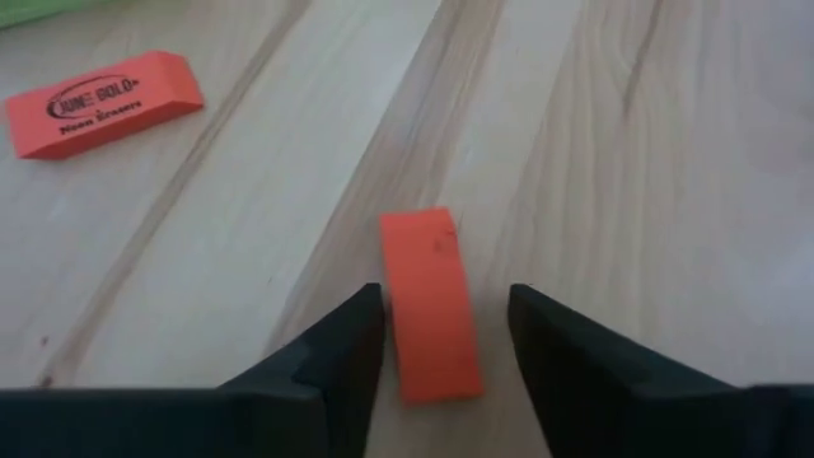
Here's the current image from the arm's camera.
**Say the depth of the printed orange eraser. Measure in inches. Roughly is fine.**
Its depth is about 4 inches.

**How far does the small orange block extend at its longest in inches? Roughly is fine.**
Estimated 2 inches.

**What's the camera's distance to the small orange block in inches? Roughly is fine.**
The small orange block sits about 4 inches away.

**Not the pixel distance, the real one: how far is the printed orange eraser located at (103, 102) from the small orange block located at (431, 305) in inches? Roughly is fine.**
roughly 4 inches

